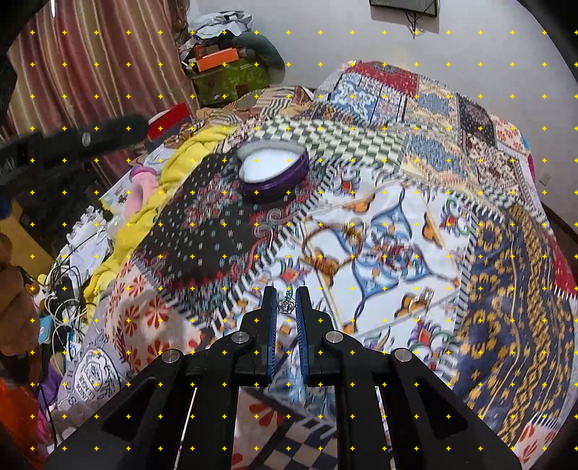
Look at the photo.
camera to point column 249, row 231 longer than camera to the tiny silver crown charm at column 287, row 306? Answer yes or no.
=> yes
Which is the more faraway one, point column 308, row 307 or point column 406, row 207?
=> point column 406, row 207
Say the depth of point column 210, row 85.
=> approx. 129 cm
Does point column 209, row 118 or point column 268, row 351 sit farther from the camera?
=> point column 209, row 118
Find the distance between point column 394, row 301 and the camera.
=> approx. 17 cm
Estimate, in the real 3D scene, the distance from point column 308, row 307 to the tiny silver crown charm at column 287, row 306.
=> approx. 9 cm
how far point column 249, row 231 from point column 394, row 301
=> approx. 16 cm
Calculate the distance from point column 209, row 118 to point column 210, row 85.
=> approx. 79 cm
